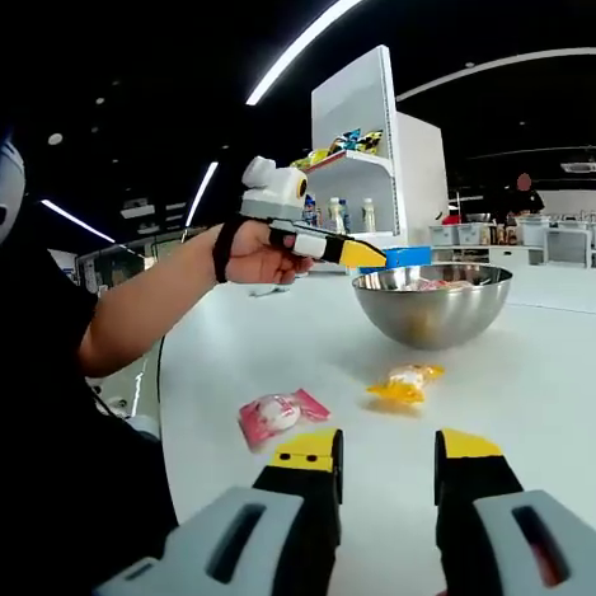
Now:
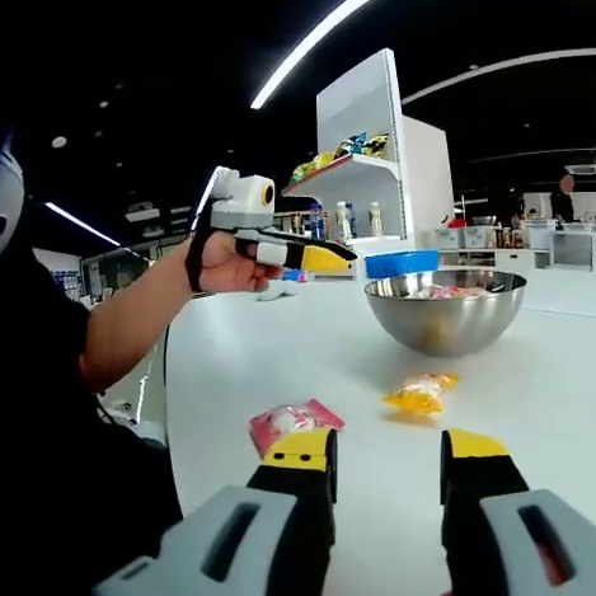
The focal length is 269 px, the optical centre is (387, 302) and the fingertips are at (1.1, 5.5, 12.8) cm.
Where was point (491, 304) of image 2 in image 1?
[476, 296]
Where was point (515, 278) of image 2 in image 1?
[501, 272]
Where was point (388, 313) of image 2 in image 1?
[375, 305]
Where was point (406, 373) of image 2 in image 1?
[391, 365]
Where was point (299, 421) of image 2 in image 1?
[285, 409]
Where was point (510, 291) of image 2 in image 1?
[495, 284]
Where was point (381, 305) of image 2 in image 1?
[369, 298]
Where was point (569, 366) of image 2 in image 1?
[556, 360]
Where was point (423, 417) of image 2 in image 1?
[406, 406]
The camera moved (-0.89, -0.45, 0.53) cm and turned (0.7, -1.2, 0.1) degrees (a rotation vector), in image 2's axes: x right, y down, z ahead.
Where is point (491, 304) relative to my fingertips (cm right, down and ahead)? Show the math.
Match in image 1: (476, 296)
Lens distortion: too large to triangulate
Depth by eye ≈ 23.9 cm
Right of the camera ≈ 9.7 cm
Down from the camera ≈ 0.2 cm
From the fingertips = (right, down, depth) - fingertips = (9.7, 0.2, 23.9) - (1.1, 5.5, 12.8) = (8.6, -5.3, 11.1) cm
Between the fingers? no
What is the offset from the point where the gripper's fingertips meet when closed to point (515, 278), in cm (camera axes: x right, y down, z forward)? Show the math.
Match in image 1: (501, 272)
Lens distortion: small
Without the rotation = (501, 272) rotated by (-0.7, 1.2, -0.1) degrees = (508, 275)
Disparity in x = 508 - 515 = -7 px, too small to triangulate
Depth by eye ≈ 32.5 cm
Right of the camera ≈ 16.8 cm
Down from the camera ≈ -3.1 cm
From the fingertips = (right, down, depth) - fingertips = (16.8, -3.1, 32.5) - (1.1, 5.5, 12.8) = (15.7, -8.6, 19.7) cm
Between the fingers? no
